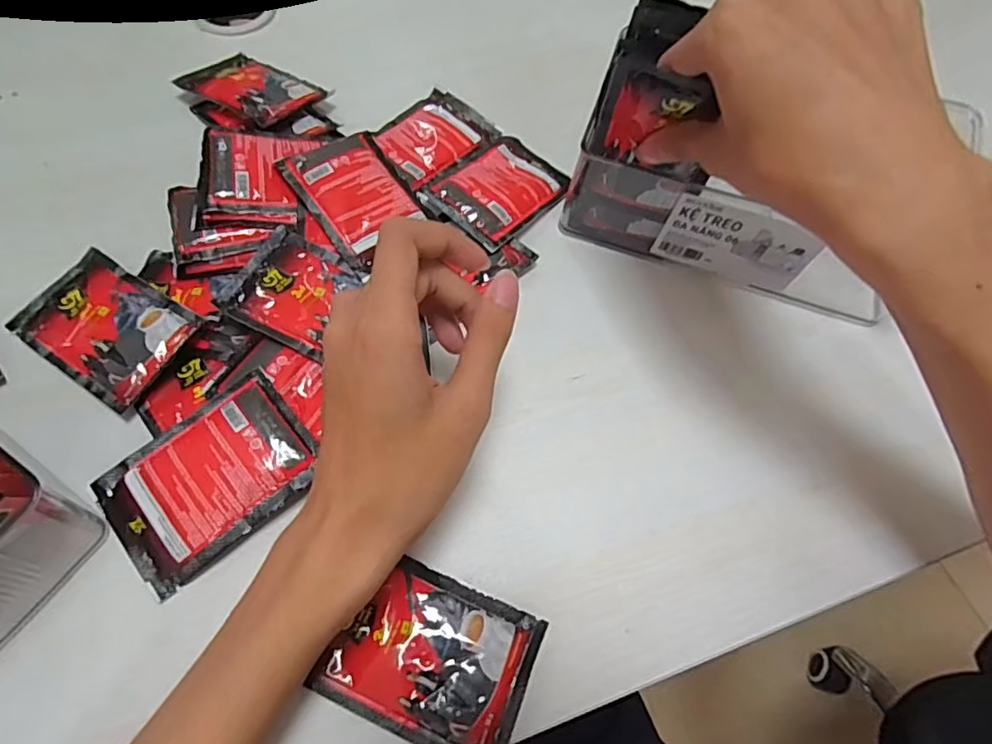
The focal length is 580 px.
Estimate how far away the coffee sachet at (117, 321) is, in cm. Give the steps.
Endpoints: (51, 284), (164, 369)
True size ≈ 8.1 cm
Size in the image = √((164 − 51)² + (369 − 284)²) = 141 px
Distance = focal length × true size ÷ size in the image = 580 × 8.1 ÷ 141 = 33.3 cm
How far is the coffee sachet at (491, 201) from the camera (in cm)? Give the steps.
Endpoints: (414, 191), (569, 179)
True size ≈ 10.4 cm
Size in the image = √((569 − 414)² + (191 − 179)²) = 155 px
Distance = focal length × true size ÷ size in the image = 580 × 10.4 ÷ 155 = 38.9 cm
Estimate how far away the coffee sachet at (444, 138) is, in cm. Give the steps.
Endpoints: (394, 171), (477, 111)
True size ≈ 7.4 cm
Size in the image = √((477 − 394)² + (171 − 111)²) = 102 px
Distance = focal length × true size ÷ size in the image = 580 × 7.4 ÷ 102 = 42.1 cm
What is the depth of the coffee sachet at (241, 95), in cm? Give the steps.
Endpoints: (173, 80), (328, 95)
True size ≈ 11.3 cm
Size in the image = √((328 − 173)² + (95 − 80)²) = 156 px
Distance = focal length × true size ÷ size in the image = 580 × 11.3 ÷ 156 = 42.0 cm
